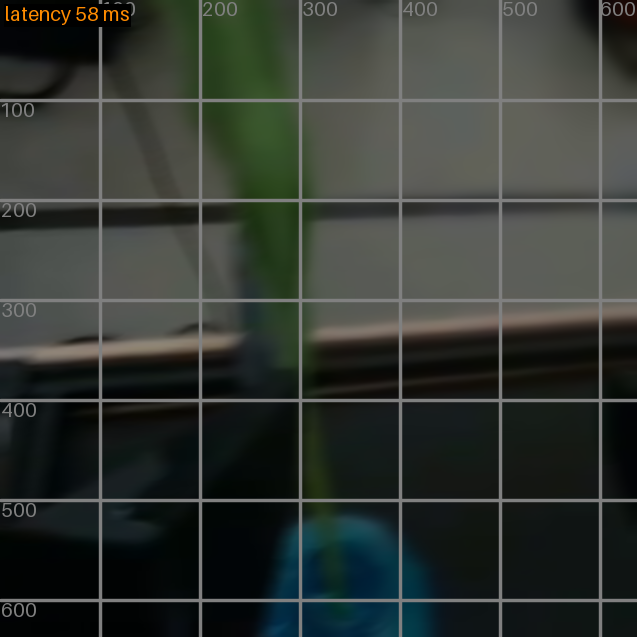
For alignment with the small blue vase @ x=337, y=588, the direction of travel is left.
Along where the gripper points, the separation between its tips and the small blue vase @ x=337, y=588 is 0.054 meters.
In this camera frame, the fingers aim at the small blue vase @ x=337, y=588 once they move down.
